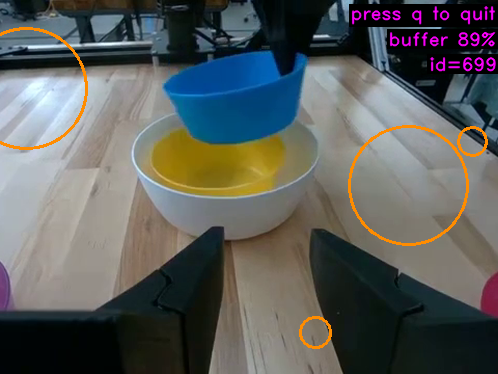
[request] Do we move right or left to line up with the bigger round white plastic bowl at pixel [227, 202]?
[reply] left
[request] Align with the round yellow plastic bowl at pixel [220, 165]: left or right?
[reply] left
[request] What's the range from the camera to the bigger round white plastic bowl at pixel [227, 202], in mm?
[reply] 242
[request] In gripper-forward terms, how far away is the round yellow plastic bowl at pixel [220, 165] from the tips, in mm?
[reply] 251
